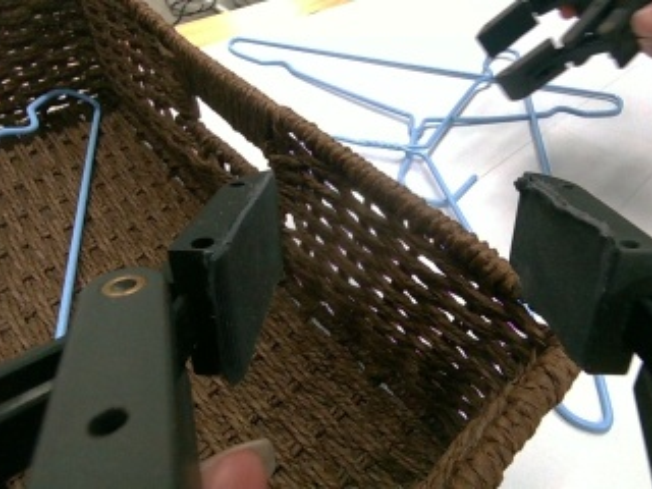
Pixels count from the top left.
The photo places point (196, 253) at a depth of 76 mm.
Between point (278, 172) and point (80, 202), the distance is 158 mm.
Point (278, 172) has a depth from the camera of 211 mm.
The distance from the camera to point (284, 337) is 241 mm.
